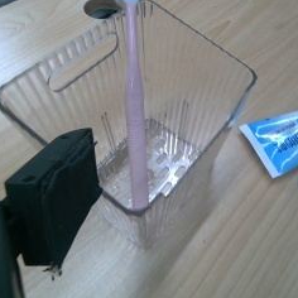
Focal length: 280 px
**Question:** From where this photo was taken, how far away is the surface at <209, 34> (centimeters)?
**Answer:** 33.3 centimeters

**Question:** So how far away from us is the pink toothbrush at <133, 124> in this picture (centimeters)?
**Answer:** 18.0 centimeters

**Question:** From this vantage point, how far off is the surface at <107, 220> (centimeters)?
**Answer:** 21.5 centimeters

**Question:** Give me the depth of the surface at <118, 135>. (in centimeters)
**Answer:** 24.1 centimeters

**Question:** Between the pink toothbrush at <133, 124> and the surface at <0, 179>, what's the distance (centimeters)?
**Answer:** 13.3 centimeters

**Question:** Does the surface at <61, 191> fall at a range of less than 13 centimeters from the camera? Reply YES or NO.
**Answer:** YES

